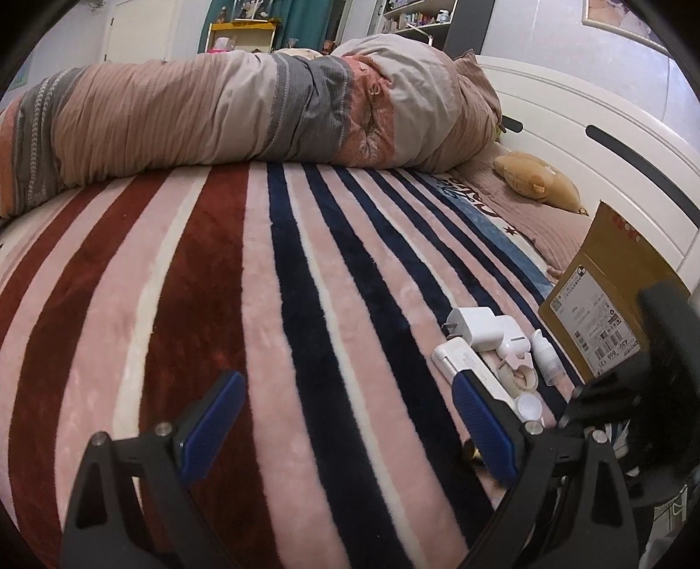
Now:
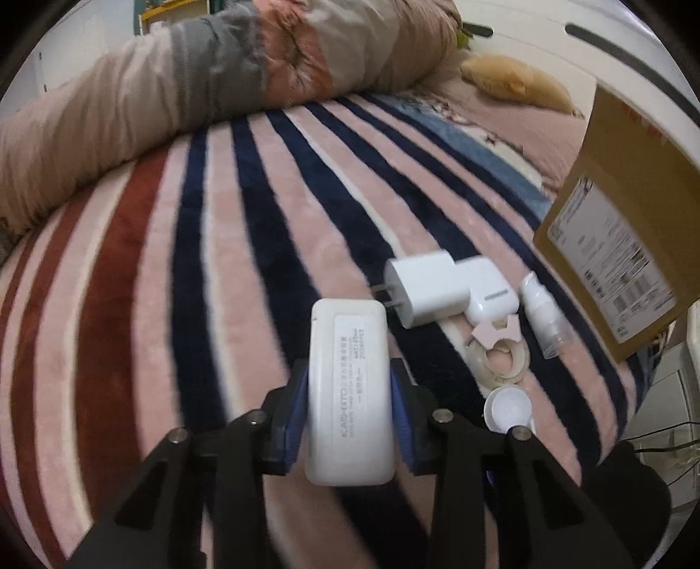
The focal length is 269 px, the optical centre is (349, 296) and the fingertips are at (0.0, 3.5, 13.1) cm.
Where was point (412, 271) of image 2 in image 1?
[471, 315]
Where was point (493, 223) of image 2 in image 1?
[512, 296]
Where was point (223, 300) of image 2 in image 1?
[336, 310]
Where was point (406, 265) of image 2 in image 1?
[466, 311]
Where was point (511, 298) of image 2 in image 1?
[527, 342]
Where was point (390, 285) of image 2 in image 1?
[453, 323]
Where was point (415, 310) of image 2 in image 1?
[473, 340]
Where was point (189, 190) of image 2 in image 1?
[277, 214]
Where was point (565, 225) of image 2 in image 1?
[564, 299]
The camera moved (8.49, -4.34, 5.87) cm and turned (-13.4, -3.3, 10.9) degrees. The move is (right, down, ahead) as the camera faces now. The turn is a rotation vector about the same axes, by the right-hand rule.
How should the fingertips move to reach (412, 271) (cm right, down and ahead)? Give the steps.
In image 1: (471, 315)
Lens distortion: too large to triangulate
Depth ≈ 16.5 cm
Right of the camera ≈ 4.0 cm
Down from the camera ≈ -1.6 cm
From the fingertips = (right, down, depth) - fingertips = (4.0, -1.6, 16.5) - (0.0, 3.5, 13.1) = (4.0, -5.1, 3.4) cm
Between the fingers? no
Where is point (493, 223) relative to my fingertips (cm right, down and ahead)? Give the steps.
In image 1: (512, 296)
Lens distortion: too large to triangulate
Depth ≈ 23.1 cm
Right of the camera ≈ 14.2 cm
Down from the camera ≈ -7.2 cm
From the fingertips = (right, down, depth) - fingertips = (14.2, -7.2, 23.1) - (0.0, 3.5, 13.1) = (14.2, -10.7, 10.0) cm
Between the fingers? no
